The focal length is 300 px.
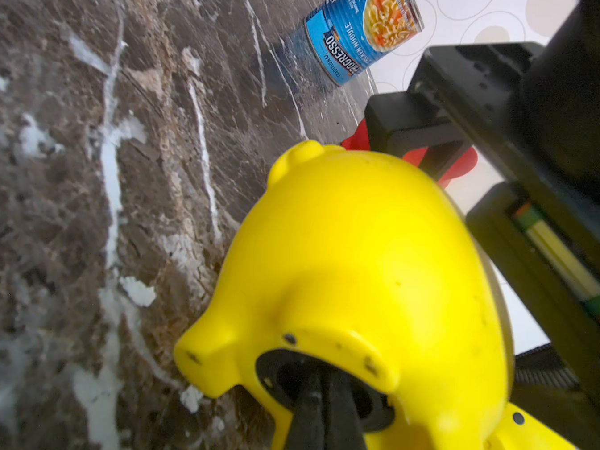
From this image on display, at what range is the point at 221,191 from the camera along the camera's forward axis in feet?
0.500

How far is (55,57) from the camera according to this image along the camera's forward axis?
11.0 centimetres

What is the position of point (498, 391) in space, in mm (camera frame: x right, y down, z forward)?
(56, 44, 82)

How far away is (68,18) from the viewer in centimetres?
11.7

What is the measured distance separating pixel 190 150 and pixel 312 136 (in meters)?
0.136

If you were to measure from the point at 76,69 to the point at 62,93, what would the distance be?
0.012 metres

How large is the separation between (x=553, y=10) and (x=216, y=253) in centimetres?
66.0

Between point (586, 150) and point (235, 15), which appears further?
point (235, 15)

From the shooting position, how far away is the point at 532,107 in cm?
7.4

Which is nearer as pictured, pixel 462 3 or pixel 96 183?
pixel 96 183

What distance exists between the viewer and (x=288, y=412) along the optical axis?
0.319 feet

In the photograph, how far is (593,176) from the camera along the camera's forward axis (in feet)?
0.207

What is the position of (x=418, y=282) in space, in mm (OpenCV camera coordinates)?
(30, 13, 74)

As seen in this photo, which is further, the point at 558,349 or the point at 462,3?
the point at 462,3

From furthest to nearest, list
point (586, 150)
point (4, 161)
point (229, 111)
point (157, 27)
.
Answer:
point (229, 111), point (157, 27), point (4, 161), point (586, 150)

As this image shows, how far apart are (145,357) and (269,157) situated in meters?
0.127

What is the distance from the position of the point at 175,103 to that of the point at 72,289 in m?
0.090

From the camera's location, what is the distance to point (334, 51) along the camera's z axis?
32.6 centimetres

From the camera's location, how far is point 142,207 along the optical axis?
0.386 ft

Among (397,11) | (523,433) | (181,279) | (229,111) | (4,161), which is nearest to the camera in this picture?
(4,161)

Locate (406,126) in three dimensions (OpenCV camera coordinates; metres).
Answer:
(0.043, -0.037, 0.116)

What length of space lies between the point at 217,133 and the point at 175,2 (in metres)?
0.076

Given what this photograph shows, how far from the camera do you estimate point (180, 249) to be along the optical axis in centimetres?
12.5
